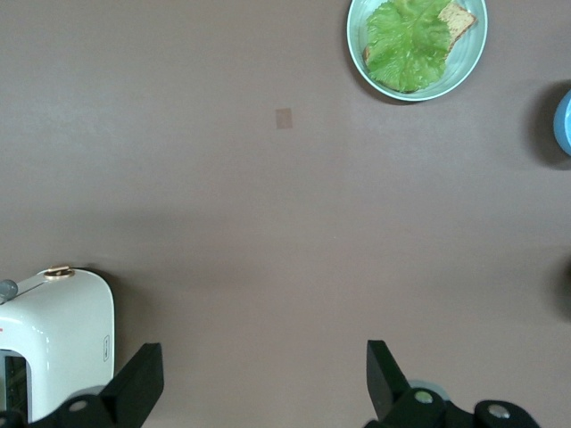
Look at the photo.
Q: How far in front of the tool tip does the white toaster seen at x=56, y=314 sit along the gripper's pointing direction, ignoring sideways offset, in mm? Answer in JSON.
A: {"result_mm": 274}
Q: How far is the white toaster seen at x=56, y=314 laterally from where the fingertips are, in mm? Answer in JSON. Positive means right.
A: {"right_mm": -292}
